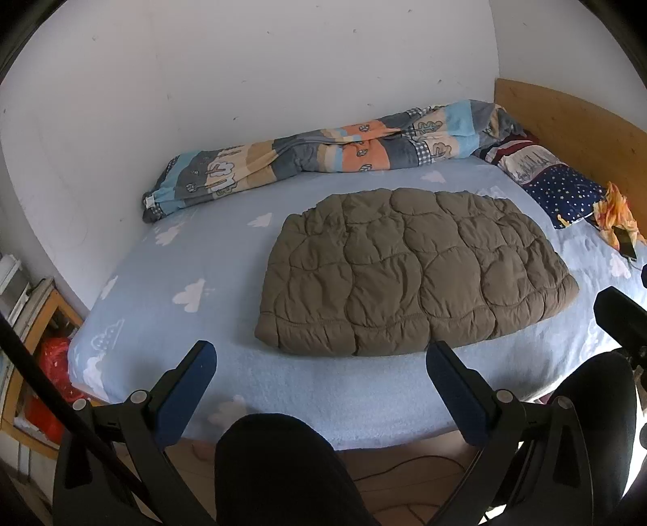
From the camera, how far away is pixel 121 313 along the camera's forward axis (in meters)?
0.51

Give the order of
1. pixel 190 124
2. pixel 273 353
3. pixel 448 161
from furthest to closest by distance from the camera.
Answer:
pixel 190 124
pixel 448 161
pixel 273 353

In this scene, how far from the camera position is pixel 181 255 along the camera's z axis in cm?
65.8

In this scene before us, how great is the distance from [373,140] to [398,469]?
109.3 centimetres

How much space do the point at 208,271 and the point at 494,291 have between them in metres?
0.60

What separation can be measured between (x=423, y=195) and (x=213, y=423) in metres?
0.54

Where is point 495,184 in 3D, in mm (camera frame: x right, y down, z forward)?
(614, -301, 681)

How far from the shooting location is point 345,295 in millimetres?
327

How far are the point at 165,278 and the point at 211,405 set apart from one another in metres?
0.41

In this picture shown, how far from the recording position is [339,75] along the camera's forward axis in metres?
1.00

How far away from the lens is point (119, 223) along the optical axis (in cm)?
73.1

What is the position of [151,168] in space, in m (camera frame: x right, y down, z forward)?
(-0.835, -0.499, 0.936)

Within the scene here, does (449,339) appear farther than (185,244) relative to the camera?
No

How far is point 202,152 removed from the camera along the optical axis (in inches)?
42.55

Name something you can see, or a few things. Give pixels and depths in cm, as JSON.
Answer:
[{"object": "rolled patterned duvet", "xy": [307, 162], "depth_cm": 89.0}, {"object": "light blue cloud-print sheet", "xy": [170, 283], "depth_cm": 56.9}, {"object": "brown quilted puffer garment", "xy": [412, 271], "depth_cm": 32.1}]

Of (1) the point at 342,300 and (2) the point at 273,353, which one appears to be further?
(2) the point at 273,353

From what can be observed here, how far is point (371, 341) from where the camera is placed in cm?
29.7

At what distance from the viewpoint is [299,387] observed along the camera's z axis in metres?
0.34
